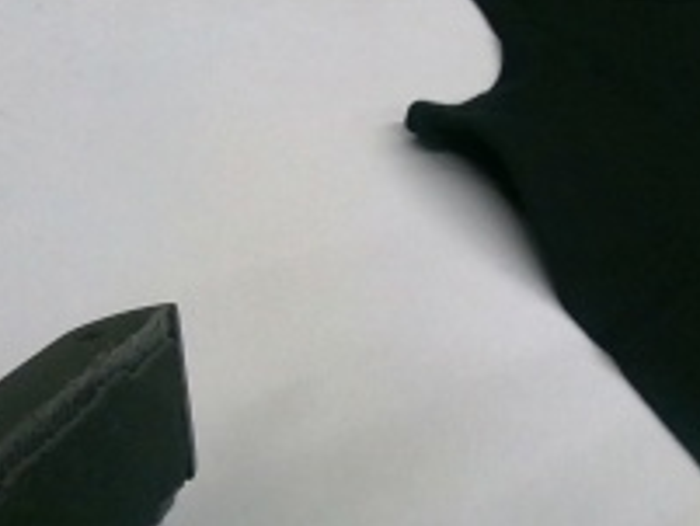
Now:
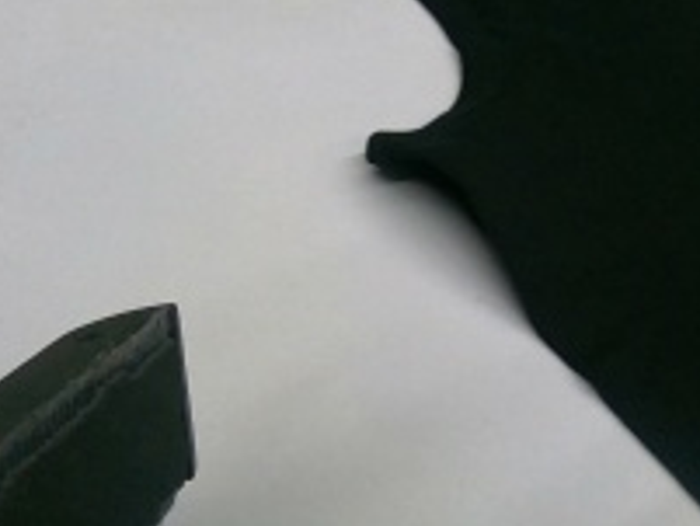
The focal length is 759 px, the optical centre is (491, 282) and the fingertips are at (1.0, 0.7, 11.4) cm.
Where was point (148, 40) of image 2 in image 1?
out of view
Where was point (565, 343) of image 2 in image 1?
[591, 318]
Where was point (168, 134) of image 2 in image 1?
[211, 86]
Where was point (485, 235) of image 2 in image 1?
[517, 207]
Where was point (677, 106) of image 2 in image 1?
out of view
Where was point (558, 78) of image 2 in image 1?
[597, 73]
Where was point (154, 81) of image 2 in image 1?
[201, 37]
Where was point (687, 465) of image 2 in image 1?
out of view
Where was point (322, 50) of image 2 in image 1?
[367, 24]
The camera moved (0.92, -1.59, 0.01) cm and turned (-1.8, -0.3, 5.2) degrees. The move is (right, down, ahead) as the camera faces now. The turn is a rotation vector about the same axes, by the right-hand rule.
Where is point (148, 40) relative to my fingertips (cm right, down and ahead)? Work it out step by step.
Same point in image 1: out of view, so can't triangulate
Depth by eye ≈ 28.7 cm
Right of the camera ≈ -13.1 cm
Down from the camera ≈ -9.3 cm
Offset = (right, down, depth) - fingertips = (-13.1, -9.3, 28.7) - (1.0, 0.7, 11.4) = (-14.1, -10.0, 17.3) cm
Between the fingers? no
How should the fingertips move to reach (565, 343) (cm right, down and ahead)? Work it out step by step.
Same point in image 1: (591, 318)
Lens distortion: small
With the camera's turn undone = (591, 318) rotated by (1.8, 0.3, -5.2) degrees = (597, 285)
Shift in y = 285 - 343 = -58 px
Pixels from centre = 285 - 282 = 3 px
Depth = (focal length * move down - pixels from centre * move ahead) / shift = (759 * (-1.59) - 3 * 0.01) / (-58) = (-1206.81 - 0.03) / (-58) = -1206.84 / (-58) = 20.8 cm
Right of the camera = (x - centre x) * depth / focal length = (565 - 491) * 20.8 / 759 = 2.0 cm
Down from the camera = (y - centre y) * depth / focal length = (343 - 282) * 20.8 / 759 = 1.7 cm
Offset = (right, down, depth) - fingertips = (2.0, 1.7, 20.8) - (1.0, 0.7, 11.4) = (1.0, 1.0, 9.4) cm
Between the fingers? no
